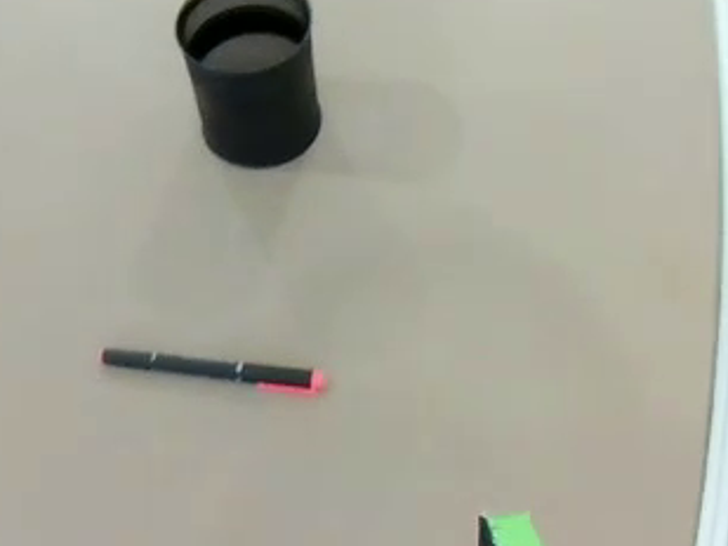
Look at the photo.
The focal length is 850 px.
### At what distance from the camera does the spot at [67, 43] appear? Reply in plain English.
About 24.3 inches.

### At what distance from the camera does the spot at [696, 135] appear? Reply in plain English.
About 22.7 inches.

### At what distance from the camera does the spot at [243, 304] appear? Reply in plain English.
About 20.3 inches.

